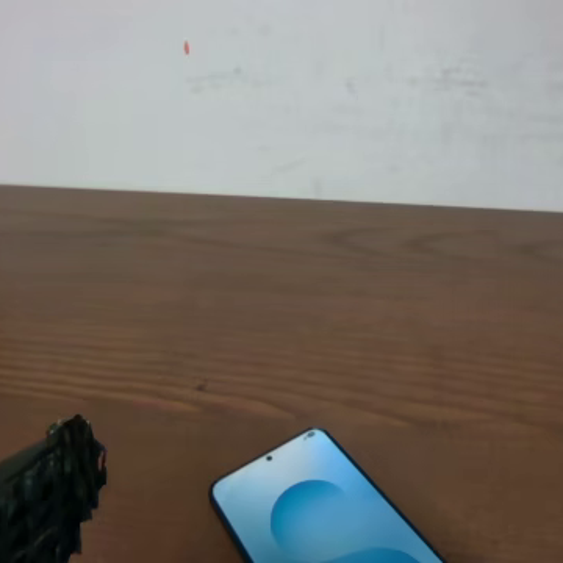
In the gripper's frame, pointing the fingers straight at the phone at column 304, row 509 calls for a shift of 16 mm to the left and 143 mm down.
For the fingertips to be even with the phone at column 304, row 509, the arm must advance 108 mm.
